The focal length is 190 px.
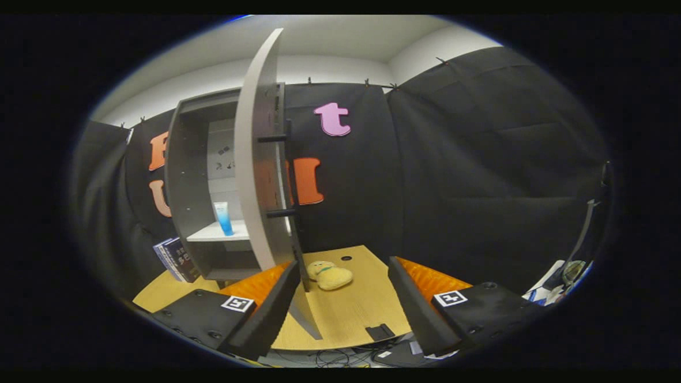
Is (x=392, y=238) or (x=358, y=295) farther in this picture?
(x=392, y=238)

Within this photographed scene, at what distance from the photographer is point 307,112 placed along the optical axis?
1.091 metres

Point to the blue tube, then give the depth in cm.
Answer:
[224,217], 52.1 cm

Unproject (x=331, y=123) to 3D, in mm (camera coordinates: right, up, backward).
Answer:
(-54, 488, -1118)

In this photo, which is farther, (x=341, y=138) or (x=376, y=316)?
(x=341, y=138)

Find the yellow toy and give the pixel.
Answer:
(330, 275)

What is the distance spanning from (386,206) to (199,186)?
1049 mm

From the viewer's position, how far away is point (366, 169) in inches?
45.58

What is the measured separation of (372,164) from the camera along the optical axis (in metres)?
1.165

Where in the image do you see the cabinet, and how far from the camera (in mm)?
(189, 157), 552 mm

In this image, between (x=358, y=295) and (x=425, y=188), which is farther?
(x=425, y=188)

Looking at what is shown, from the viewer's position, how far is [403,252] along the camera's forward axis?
122.3 centimetres

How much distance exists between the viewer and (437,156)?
3.232ft

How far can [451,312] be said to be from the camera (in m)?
0.059

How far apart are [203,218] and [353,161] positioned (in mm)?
890

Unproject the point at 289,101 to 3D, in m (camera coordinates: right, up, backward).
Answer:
(-0.331, 0.682, -1.078)

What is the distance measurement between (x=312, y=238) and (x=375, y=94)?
1.216 m

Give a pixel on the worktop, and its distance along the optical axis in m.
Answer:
(360, 306), 0.541 m

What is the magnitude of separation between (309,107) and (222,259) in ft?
3.682

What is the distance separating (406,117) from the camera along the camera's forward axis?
1.144 metres

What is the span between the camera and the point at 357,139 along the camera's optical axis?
115.0 centimetres
